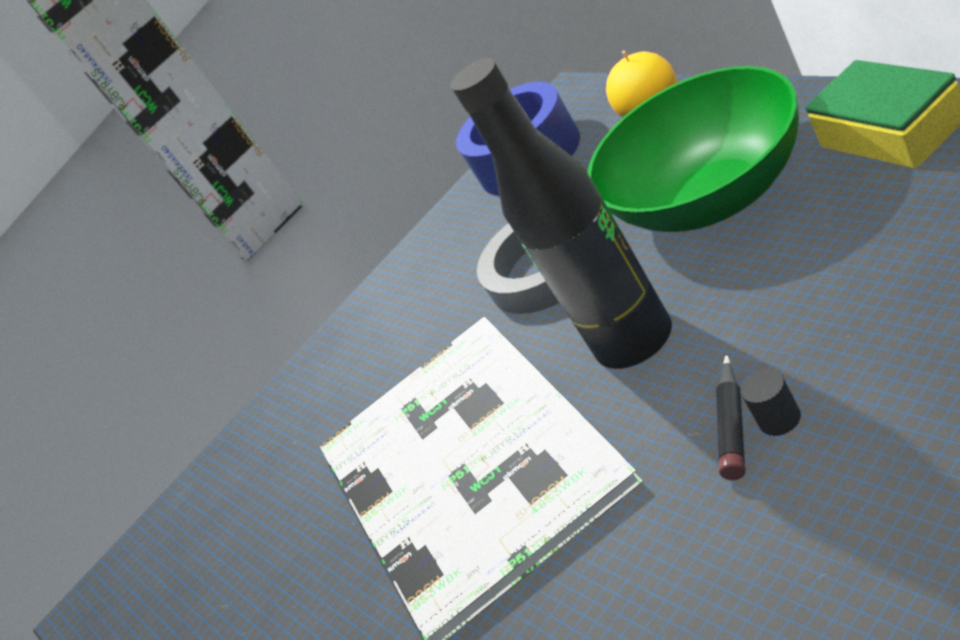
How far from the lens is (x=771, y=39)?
8.140ft

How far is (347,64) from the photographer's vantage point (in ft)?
12.277

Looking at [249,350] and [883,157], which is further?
[249,350]

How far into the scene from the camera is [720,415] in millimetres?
672

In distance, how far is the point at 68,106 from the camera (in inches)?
182.91

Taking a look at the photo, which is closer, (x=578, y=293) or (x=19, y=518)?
(x=578, y=293)

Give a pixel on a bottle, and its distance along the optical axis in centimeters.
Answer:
(565, 226), 69.5 centimeters

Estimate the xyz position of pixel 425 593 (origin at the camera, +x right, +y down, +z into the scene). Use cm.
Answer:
(-3.4, 17.0, 69.5)

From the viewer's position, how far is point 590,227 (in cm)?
70.3

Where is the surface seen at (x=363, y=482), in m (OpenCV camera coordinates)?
(-0.084, 0.117, 0.806)

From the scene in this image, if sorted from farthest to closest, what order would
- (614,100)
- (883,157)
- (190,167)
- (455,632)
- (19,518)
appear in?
1. (190,167)
2. (19,518)
3. (614,100)
4. (883,157)
5. (455,632)

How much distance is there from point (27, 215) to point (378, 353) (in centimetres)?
382.7

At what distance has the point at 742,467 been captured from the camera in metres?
0.641

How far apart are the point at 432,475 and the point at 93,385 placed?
95.08 inches

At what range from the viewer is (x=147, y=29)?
275.3 cm

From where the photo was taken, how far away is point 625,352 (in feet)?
2.487

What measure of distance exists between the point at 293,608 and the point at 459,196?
17.61 inches

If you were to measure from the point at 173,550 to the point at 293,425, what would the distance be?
0.447ft

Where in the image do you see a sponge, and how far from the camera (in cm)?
(887,112), 75.8 cm
